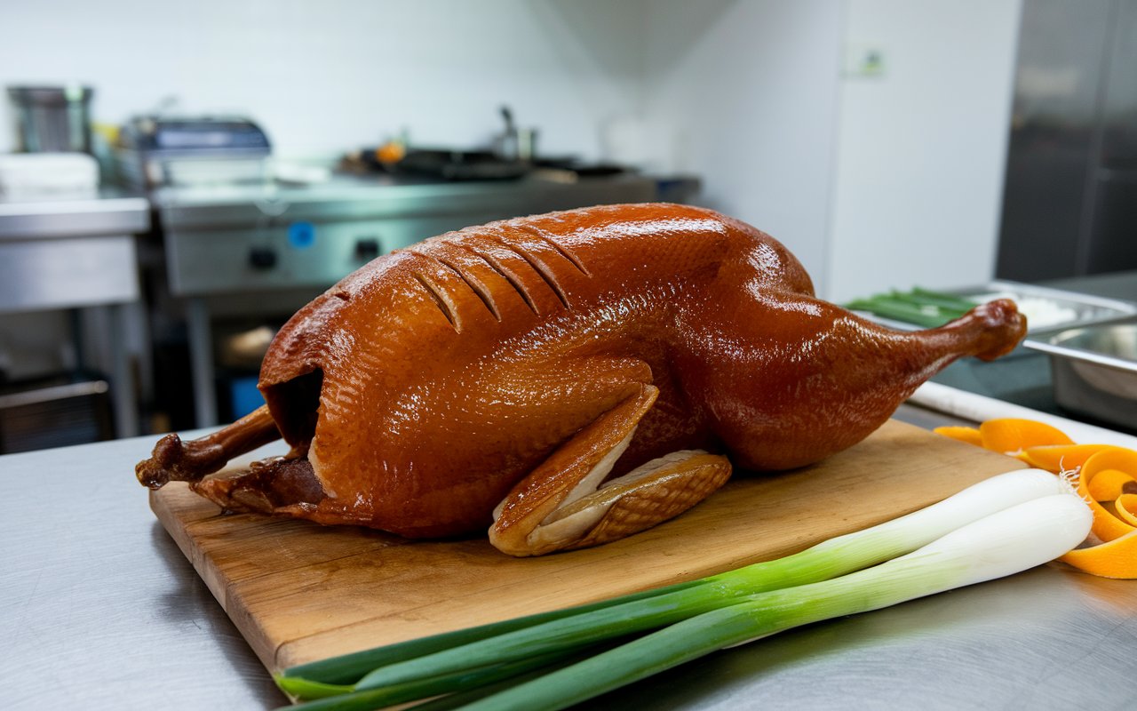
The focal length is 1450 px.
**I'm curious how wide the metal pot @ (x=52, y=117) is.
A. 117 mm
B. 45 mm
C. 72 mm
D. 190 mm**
D. 190 mm

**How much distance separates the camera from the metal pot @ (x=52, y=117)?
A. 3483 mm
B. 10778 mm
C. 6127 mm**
A. 3483 mm

